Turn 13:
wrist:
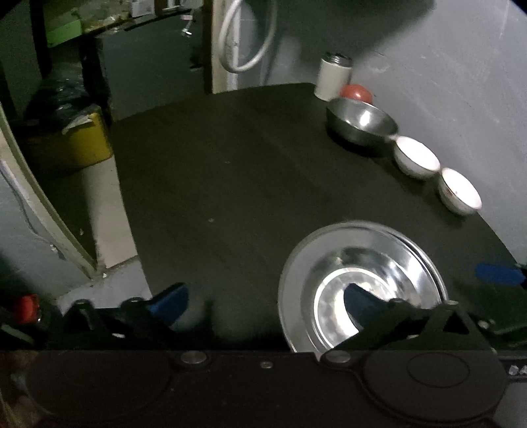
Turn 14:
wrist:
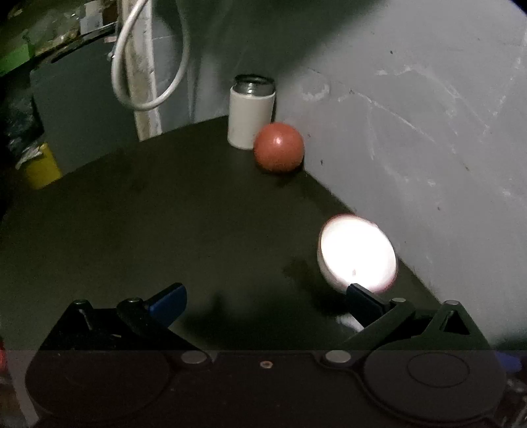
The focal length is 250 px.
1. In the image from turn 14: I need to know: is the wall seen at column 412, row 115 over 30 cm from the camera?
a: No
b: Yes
a
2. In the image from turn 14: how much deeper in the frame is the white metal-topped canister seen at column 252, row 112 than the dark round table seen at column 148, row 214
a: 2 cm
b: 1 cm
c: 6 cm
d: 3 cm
c
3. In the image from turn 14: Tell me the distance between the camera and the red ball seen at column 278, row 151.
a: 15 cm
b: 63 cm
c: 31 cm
c
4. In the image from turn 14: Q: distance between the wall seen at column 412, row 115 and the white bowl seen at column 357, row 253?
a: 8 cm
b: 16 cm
b
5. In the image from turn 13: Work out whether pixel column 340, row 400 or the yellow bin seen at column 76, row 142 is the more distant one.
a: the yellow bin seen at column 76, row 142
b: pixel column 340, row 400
a
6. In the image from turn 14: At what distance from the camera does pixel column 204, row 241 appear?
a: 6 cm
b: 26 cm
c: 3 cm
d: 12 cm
b
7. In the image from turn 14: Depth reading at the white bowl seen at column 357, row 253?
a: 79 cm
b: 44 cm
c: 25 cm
c
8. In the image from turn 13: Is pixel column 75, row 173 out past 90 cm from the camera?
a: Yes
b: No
a
